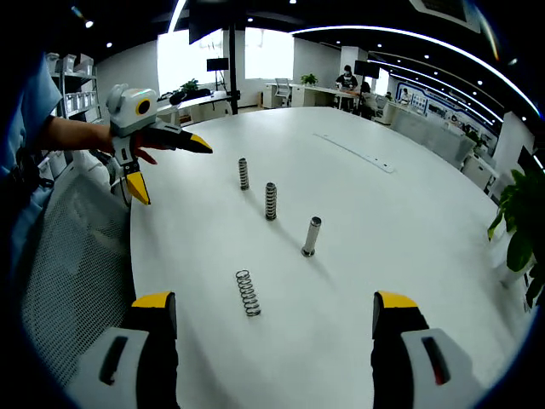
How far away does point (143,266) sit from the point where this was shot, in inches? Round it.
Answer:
~8 inches
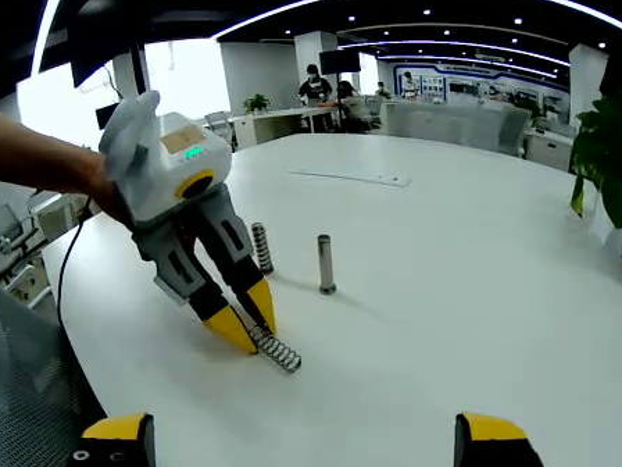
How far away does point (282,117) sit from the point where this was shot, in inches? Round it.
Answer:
~161 inches
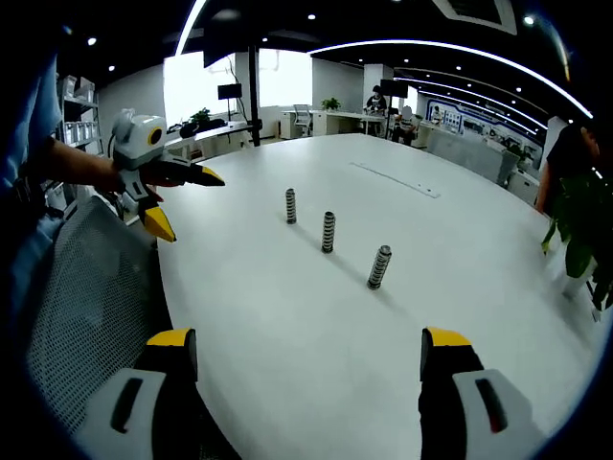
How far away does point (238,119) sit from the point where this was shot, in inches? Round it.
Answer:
~146 inches
